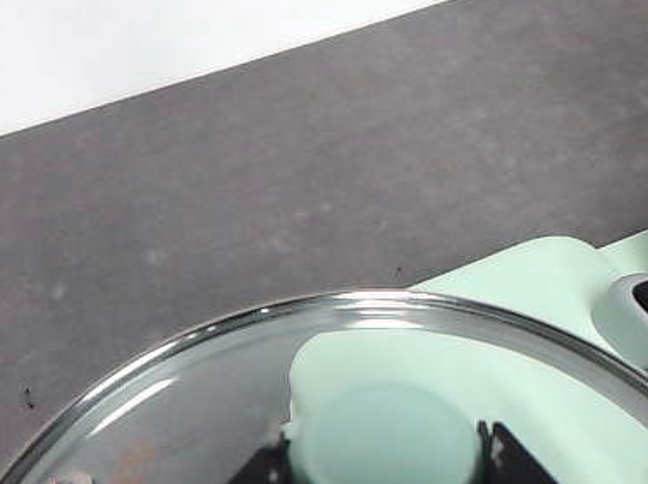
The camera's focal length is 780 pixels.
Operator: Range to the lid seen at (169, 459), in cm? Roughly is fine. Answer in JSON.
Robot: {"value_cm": 17}
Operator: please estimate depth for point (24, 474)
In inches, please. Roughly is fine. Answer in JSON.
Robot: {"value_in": 6}
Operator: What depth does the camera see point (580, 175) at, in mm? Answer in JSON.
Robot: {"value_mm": 540}
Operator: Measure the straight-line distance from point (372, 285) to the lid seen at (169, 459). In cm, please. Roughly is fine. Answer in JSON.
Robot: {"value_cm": 34}
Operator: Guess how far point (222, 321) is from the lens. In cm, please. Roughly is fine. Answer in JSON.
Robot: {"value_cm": 19}
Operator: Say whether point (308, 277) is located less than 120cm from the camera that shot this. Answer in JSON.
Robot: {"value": true}
